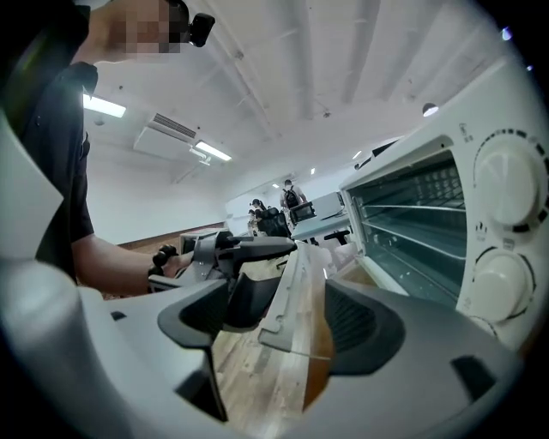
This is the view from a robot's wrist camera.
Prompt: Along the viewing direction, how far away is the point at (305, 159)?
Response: Approx. 3.83 meters.

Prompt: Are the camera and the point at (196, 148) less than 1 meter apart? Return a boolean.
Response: False

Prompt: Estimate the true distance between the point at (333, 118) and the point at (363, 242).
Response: Approx. 4.68 meters.

